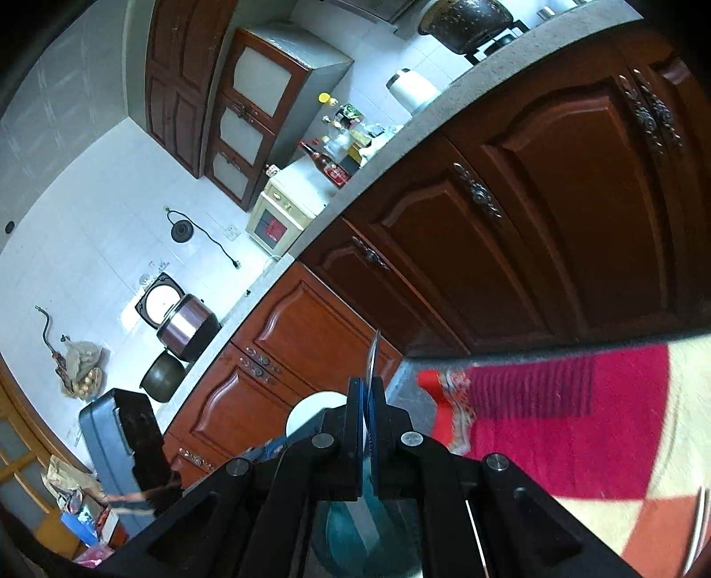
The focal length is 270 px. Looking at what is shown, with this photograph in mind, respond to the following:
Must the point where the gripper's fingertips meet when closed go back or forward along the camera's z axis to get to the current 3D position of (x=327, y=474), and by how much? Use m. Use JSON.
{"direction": "back", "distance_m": 0.061}

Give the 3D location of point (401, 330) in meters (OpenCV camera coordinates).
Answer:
(0.178, 0.060, 1.118)

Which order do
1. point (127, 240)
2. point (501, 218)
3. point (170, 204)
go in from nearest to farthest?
point (501, 218)
point (127, 240)
point (170, 204)

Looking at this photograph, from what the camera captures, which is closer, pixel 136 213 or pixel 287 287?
pixel 287 287

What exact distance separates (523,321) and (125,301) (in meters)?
1.833

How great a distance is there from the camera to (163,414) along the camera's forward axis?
0.746 m

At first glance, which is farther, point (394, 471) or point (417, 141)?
point (417, 141)

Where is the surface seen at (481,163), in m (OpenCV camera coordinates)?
(0.236, -0.292, 0.428)

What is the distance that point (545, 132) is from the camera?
0.303 m

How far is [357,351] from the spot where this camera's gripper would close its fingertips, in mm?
1060

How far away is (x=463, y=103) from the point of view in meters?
0.335

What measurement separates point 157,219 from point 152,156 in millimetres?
532

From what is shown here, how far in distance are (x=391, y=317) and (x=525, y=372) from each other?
2.875 feet

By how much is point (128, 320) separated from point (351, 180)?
1.405 metres

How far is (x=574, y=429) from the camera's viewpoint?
15.1cm

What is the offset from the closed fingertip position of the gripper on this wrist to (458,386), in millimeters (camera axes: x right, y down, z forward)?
(106, 39, 143)

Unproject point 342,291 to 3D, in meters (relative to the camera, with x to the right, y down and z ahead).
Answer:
(-0.064, -0.097, 1.119)

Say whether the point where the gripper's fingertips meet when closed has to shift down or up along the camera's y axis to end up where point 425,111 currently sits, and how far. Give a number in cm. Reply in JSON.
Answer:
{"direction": "up", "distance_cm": 40.3}

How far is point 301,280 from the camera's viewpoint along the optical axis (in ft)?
3.584

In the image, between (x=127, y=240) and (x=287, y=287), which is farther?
(x=127, y=240)

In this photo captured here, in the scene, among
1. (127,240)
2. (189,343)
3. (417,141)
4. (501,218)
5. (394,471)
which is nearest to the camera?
(394,471)

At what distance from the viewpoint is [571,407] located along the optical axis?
0.519 ft

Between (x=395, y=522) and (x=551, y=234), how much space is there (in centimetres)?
57.7

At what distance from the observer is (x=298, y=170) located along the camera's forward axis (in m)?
1.137

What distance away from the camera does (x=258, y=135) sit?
3.224ft

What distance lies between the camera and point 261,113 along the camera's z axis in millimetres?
861

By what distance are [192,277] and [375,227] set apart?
1.155 m
